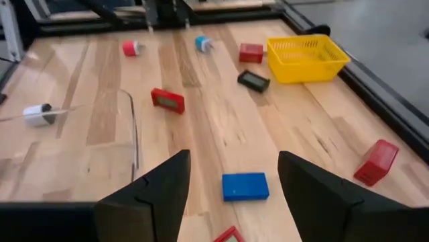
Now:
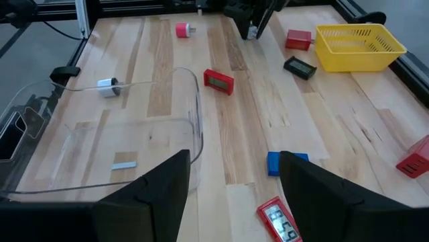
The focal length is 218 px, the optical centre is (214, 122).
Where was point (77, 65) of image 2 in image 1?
[3, 92]
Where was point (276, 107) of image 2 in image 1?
[231, 124]
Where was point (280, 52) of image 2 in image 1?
[233, 66]
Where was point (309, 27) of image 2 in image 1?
[260, 40]
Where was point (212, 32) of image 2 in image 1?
[163, 49]
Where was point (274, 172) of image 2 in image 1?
[230, 197]
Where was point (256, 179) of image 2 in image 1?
[210, 207]
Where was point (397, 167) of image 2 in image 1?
[354, 176]
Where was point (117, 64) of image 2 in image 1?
[54, 87]
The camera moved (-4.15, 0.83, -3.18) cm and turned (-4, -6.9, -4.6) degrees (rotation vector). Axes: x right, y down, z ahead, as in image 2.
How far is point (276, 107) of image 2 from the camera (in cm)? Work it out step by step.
Same point in image 1: (231, 124)
Lens distortion: small
With the camera's turn undone = (231, 124) rotated by (4, 6.9, 4.6) degrees = (258, 111)
Parallax in x = 258 - 276 = -18 px
Pixels from centre = 258 - 214 = 44 px
Depth = (focal length * move right - pixels from centre * move ahead) / parallax = (218 * (-4.15) - 44 * (-3.18)) / (-18) = (-904.7 - (-139.92)) / (-18) = -764.78 / (-18) = 42.5 cm
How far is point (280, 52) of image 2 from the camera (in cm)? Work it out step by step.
Same point in image 1: (233, 66)
Lens distortion: small
With the camera's turn undone = (233, 66) rotated by (4, 6.9, 4.6) degrees = (266, 51)
Parallax in x = 266 - 280 = -14 px
Pixels from centre = 266 - 214 = 52 px
Depth = (focal length * move right - pixels from centre * move ahead) / parallax = (218 * (-4.15) - 52 * (-3.18)) / (-14) = (-904.7 - (-165.36)) / (-14) = -739.34 / (-14) = 52.8 cm
